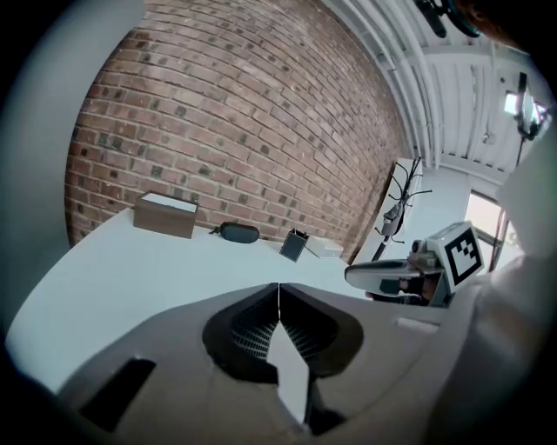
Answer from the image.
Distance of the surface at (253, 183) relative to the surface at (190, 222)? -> 12.0 in
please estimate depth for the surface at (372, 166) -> 37.5 in
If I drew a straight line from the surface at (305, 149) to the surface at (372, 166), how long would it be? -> 30.2 in
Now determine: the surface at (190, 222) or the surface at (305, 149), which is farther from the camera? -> the surface at (305, 149)
